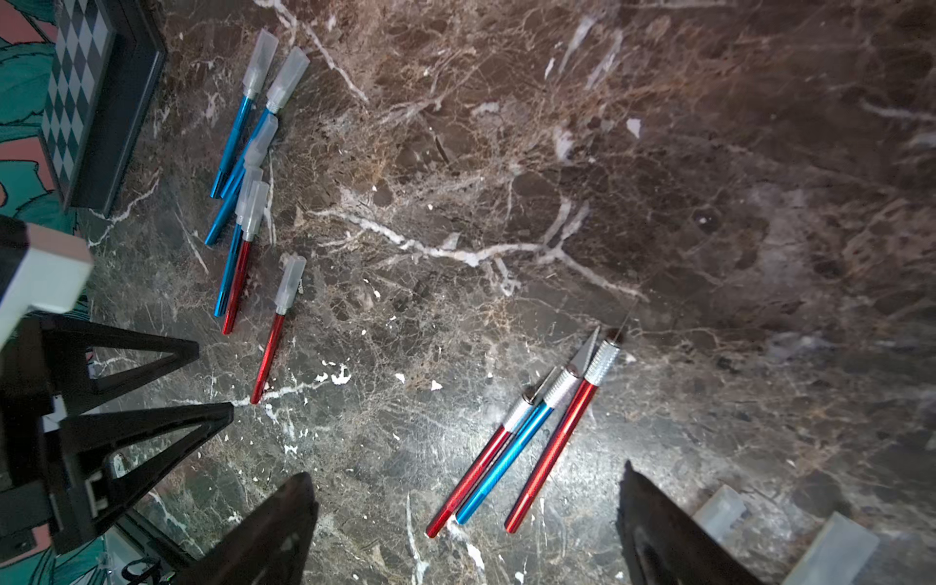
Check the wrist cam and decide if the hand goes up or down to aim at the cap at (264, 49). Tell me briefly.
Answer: Head up to aim at the cap at (264, 49).
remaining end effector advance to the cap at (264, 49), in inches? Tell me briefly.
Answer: 9.3 inches forward.
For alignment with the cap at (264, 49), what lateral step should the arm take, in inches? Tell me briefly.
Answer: Just about 6.0 inches left.
